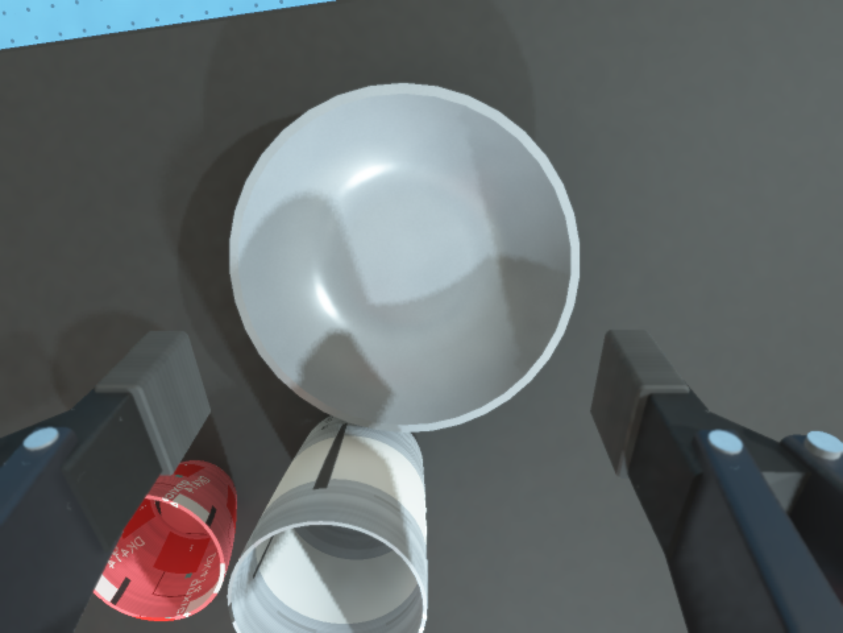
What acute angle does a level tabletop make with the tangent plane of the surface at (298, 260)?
Approximately 41°
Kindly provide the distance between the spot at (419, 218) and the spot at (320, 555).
Approximately 5.6 in
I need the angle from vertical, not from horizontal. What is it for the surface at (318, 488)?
Approximately 1°
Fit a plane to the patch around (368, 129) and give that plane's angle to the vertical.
Approximately 37°
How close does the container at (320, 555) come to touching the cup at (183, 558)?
Approximately 0.8 in
